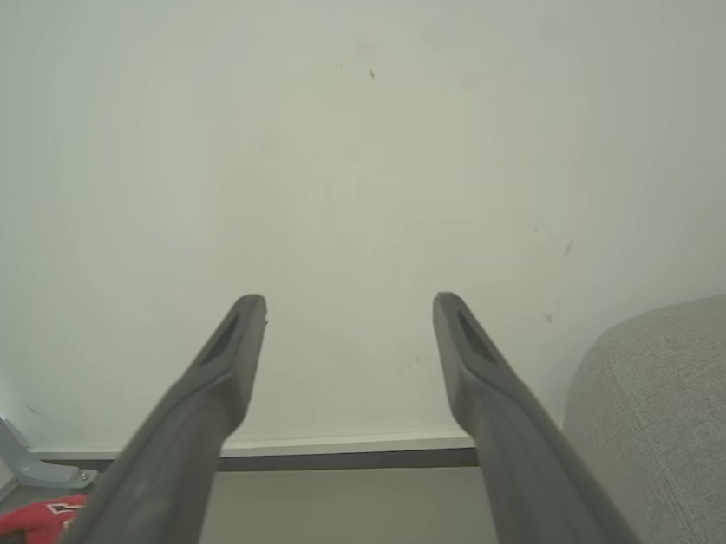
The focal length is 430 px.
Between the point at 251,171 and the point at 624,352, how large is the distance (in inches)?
18.18

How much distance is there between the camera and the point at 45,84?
1.878 feet

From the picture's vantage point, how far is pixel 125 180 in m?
0.603

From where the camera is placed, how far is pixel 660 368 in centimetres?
30.5

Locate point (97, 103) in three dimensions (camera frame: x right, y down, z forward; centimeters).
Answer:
(-35.1, -22.3, 56.7)

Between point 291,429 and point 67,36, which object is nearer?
point 67,36

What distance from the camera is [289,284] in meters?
0.606

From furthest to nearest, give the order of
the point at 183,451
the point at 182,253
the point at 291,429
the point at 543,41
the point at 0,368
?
the point at 0,368 → the point at 291,429 → the point at 182,253 → the point at 543,41 → the point at 183,451

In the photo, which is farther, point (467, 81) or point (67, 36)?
point (67, 36)

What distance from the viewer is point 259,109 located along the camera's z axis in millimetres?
523

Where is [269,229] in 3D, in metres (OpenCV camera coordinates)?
(-0.127, -0.057, 0.581)

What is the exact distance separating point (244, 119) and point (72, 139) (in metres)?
0.267

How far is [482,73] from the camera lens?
455 mm

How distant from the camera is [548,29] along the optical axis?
426 millimetres

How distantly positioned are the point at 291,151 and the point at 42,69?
14.23 inches

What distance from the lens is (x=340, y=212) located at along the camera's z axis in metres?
0.548

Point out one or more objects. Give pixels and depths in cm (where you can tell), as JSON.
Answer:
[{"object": "jersey", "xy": [25, 514]}, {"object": "pale wall", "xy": [365, 124], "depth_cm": 50.1}]

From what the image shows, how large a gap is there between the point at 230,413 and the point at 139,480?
27 mm
